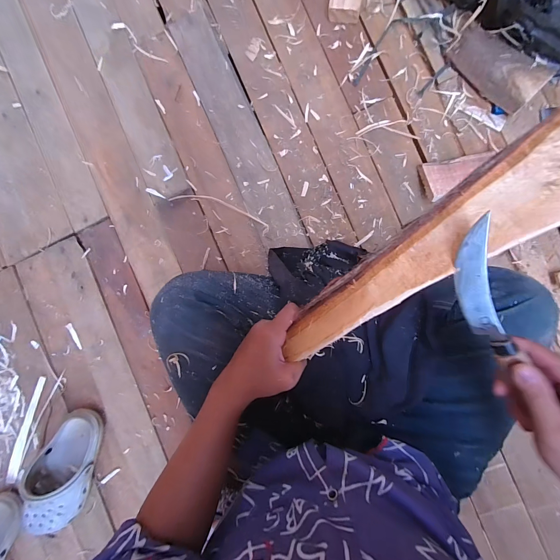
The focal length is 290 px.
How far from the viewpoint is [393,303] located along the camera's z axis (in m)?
0.276

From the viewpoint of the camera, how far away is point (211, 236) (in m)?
0.611

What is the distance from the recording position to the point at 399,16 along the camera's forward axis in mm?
558

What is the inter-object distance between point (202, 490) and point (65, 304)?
54.5 centimetres

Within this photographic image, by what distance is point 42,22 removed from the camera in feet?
2.162

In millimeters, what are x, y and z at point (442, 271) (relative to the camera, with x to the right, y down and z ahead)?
(143, -8, 250)

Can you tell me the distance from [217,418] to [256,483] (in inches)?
4.19

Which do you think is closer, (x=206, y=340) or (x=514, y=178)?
(x=514, y=178)

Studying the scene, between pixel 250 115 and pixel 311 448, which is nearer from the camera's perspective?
pixel 311 448

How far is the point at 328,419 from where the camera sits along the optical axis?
39.8cm

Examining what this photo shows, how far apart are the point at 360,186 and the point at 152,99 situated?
48.9 centimetres

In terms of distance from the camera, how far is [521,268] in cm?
53.5

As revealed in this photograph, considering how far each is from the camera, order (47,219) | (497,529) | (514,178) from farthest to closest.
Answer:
(47,219)
(497,529)
(514,178)

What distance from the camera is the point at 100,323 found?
640 mm

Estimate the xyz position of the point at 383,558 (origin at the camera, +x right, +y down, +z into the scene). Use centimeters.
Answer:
(9.1, 24.6, 25.0)

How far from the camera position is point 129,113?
0.631 m

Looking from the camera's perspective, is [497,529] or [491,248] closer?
[491,248]

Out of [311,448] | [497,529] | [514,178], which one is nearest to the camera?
[514,178]

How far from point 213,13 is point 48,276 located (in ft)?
2.250

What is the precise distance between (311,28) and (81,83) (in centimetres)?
51.7

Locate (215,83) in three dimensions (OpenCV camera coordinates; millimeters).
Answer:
(-136, -419, 611)

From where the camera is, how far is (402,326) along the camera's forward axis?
0.394 m

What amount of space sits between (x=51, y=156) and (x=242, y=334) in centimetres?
65.2
